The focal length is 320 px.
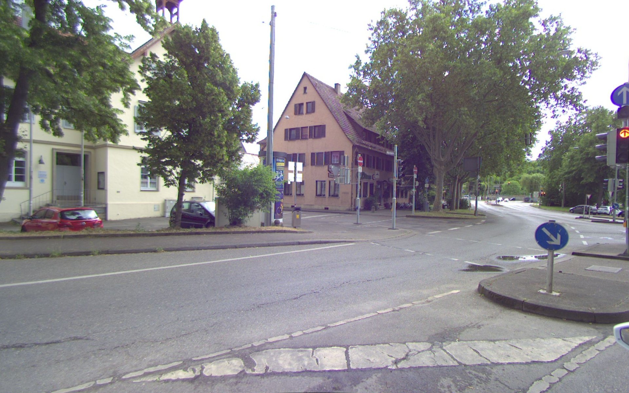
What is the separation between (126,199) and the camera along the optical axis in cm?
2120

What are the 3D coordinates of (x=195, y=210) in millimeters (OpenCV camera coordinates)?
(-5850, 529, 15534)

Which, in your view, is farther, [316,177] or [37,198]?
[316,177]

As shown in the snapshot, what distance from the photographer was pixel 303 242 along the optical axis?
10058 millimetres

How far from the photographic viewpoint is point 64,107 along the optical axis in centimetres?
1297

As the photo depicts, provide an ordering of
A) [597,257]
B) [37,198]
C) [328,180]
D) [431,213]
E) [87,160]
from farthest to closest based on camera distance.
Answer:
[328,180]
[431,213]
[87,160]
[37,198]
[597,257]

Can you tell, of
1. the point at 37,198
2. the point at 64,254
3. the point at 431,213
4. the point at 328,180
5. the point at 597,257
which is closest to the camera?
the point at 64,254

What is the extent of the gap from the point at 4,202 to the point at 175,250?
1791 centimetres

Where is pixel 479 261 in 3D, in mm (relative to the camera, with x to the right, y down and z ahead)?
(4002, 1476, 7924)

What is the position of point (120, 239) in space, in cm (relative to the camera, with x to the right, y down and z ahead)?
(-519, 103, 852)

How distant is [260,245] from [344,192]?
23931 mm

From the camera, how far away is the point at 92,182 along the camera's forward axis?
21.8m

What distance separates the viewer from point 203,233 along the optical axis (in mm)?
10183

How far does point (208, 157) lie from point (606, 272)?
1017 cm

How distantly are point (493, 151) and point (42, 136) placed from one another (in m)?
43.0

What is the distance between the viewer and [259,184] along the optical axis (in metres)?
11.9

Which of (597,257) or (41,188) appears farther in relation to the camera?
(41,188)

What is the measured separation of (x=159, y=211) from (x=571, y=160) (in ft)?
226

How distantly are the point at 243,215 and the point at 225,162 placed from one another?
3.23 m

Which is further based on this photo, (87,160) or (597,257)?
(87,160)

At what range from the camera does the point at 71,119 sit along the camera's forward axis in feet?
39.5

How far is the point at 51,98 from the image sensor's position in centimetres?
1190

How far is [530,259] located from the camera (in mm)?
8445
